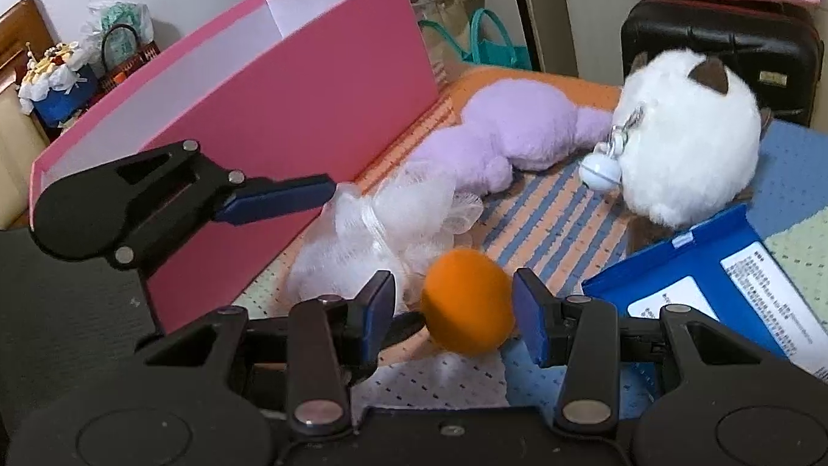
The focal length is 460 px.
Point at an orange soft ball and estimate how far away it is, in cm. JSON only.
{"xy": [469, 307], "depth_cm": 16.5}
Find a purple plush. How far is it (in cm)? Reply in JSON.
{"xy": [508, 136], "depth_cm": 24.8}
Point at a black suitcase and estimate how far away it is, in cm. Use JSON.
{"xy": [721, 49], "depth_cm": 59.7}
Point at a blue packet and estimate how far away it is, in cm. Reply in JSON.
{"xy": [732, 286], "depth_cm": 14.7}
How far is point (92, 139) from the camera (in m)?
0.304
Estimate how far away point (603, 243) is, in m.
0.210
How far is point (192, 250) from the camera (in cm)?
22.0
